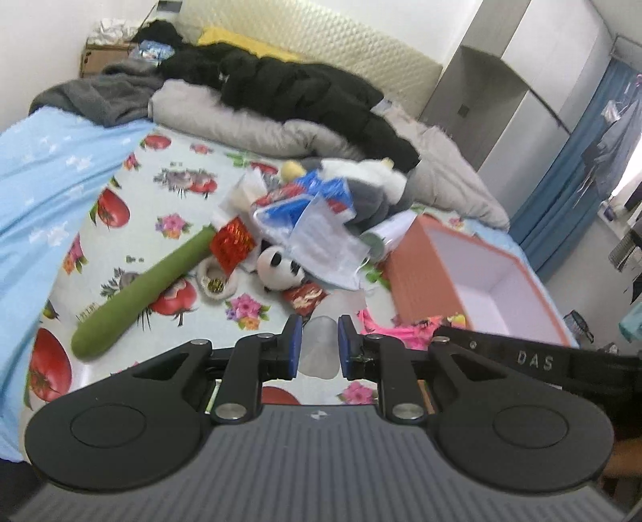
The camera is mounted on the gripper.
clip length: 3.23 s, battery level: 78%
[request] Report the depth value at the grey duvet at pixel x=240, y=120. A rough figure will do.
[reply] 0.69 m
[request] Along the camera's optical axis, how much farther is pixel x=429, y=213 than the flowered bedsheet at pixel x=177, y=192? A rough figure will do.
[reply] 0.39 m
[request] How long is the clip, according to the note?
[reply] The clip is 3.23 s long.
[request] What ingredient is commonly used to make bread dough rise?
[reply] Yeast
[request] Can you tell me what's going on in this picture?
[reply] A black gripper faces a bed covered with a patterned cloth, where small packets, a face mask, a panda-like toy and an open pink box lie in front of rumpled bedding and dark clothing.
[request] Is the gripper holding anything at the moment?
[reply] Nothing that I can see
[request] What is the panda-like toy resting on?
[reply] It is on the bed, among a pile of small items on the patterned cloth.
